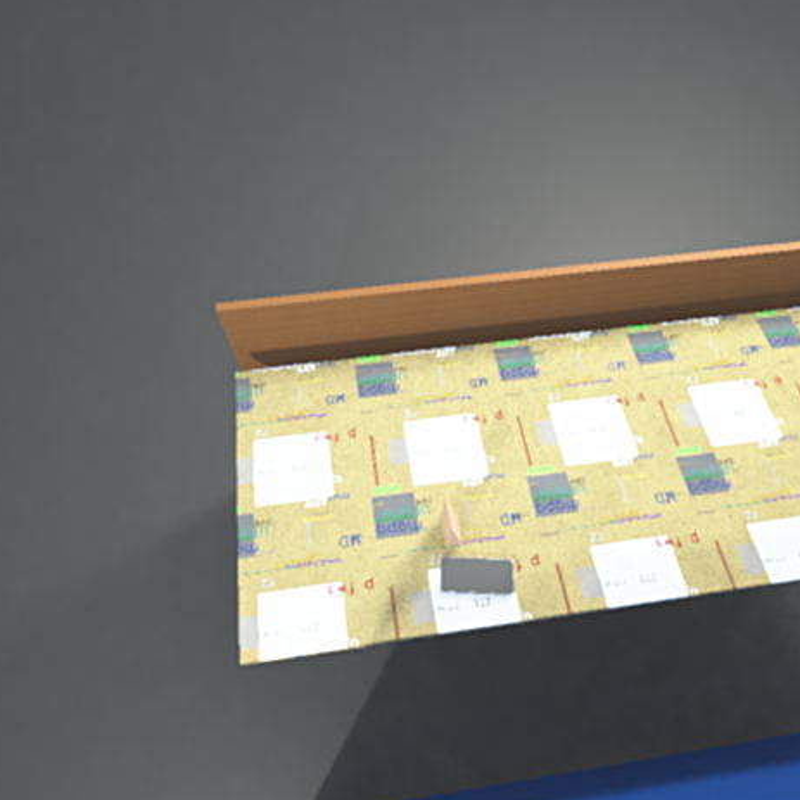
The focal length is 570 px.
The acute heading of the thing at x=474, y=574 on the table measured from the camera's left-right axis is 2 deg.
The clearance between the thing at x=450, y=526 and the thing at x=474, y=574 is 2.2 centimeters.
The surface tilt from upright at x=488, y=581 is 90 deg.
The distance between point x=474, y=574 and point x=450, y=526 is 13.0 centimeters.
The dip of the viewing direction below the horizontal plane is 60 deg.
